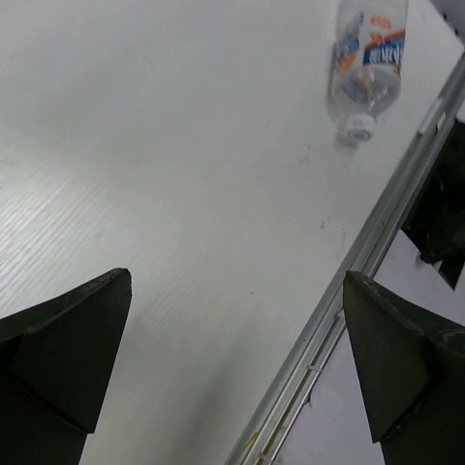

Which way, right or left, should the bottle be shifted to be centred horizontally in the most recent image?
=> left
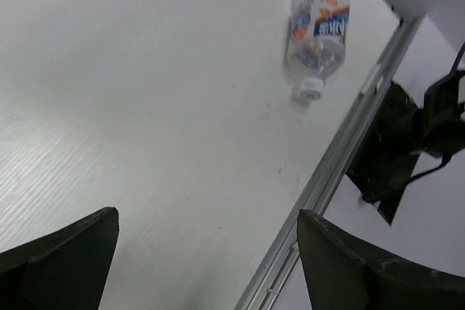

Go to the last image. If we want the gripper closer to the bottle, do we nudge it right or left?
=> right
